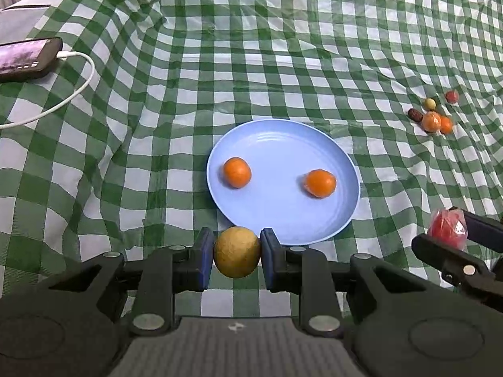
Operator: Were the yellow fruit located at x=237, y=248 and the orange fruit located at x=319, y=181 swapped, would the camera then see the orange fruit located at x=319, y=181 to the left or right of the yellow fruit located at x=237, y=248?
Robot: Left
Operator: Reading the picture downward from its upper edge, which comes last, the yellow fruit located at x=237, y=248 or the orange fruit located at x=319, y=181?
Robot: The yellow fruit
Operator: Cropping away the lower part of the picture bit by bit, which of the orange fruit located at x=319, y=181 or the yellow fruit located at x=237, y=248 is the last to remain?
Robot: The orange fruit
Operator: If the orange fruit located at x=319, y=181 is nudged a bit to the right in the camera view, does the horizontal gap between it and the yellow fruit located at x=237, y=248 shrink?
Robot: No
